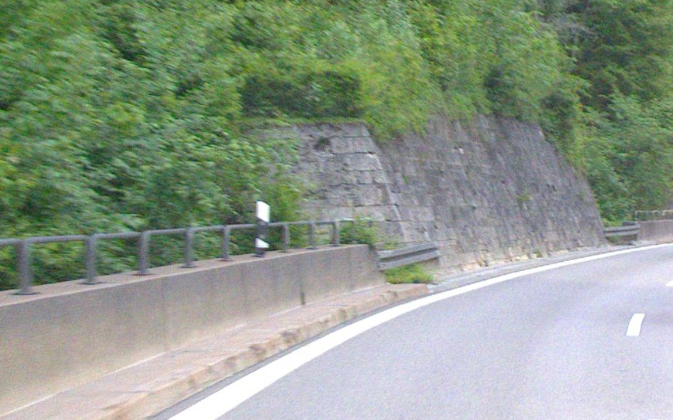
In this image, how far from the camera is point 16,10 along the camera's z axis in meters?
37.9

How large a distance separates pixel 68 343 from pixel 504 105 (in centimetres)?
4705

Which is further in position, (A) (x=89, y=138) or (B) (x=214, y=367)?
(A) (x=89, y=138)

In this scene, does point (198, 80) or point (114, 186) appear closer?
point (114, 186)

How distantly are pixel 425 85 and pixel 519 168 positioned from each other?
12860 mm

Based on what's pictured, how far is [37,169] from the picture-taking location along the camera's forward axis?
30.7 meters

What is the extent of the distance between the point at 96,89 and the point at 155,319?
14585mm

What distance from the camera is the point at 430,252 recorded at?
43655 mm

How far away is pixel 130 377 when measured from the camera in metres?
19.6

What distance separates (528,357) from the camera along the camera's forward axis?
2537 centimetres

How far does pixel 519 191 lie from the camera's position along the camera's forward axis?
62297 millimetres

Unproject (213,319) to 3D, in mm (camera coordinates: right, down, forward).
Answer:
(-1201, 1070, 23888)

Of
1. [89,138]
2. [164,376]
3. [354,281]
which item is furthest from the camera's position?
[354,281]

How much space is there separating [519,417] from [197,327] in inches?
216

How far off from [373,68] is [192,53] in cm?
549

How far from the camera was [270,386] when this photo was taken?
20572mm

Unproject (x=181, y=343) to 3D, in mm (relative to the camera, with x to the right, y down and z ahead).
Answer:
(-1401, 1195, 22044)

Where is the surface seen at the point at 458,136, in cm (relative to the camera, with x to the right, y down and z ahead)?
(279, -168, 5587)

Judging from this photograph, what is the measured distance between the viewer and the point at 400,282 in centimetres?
4009

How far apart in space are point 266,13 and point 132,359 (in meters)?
29.8

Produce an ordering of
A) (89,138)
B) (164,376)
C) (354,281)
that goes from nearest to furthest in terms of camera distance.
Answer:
(164,376), (89,138), (354,281)

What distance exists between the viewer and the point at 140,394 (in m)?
17.7

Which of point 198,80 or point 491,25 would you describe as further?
point 491,25
